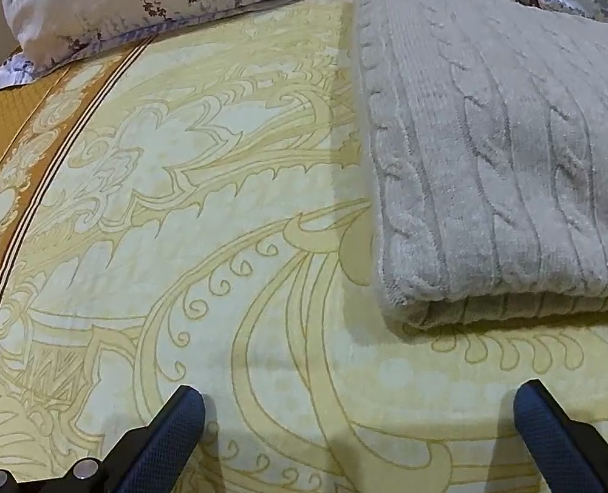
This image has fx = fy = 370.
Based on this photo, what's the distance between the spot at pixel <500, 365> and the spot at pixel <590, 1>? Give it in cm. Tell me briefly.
Looks like 32.9 cm.

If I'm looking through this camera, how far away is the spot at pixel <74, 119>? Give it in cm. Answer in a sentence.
Its depth is about 23.2 cm.

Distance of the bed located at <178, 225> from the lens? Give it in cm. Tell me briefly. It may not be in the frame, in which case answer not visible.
Approximately 15.3 cm.

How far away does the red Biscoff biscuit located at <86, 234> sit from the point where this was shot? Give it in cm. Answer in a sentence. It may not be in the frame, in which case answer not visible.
not visible

